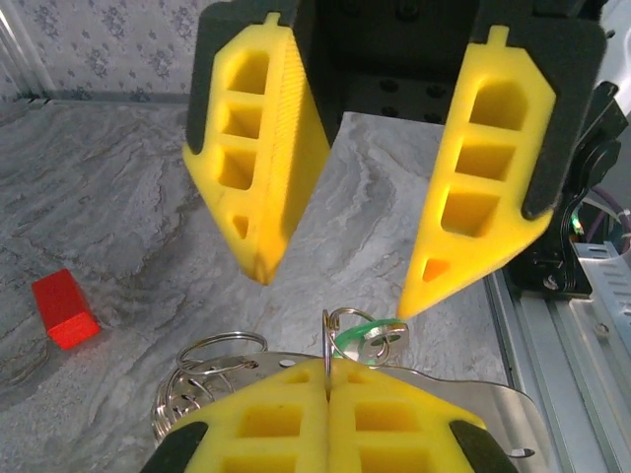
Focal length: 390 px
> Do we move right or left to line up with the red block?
Left.
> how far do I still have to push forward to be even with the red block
171 mm.
